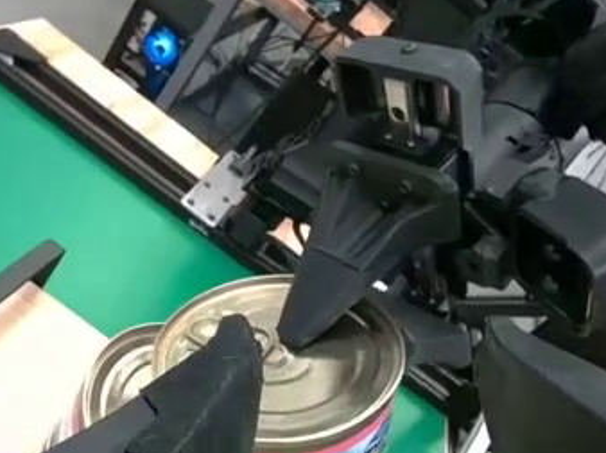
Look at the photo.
Query: the move, not forward, that aims the claw at the blue-and-red labelled round tin near (334, 380)?
(a) 0.003 m to the left; 0.058 m up
(b) 0.003 m to the left; 0.058 m down
Result: b
Query: distance from camera to the blue-and-red labelled round tin near (334, 380)?
(a) 0.204 m
(b) 0.308 m
(c) 0.135 m
(d) 0.089 m
Result: a
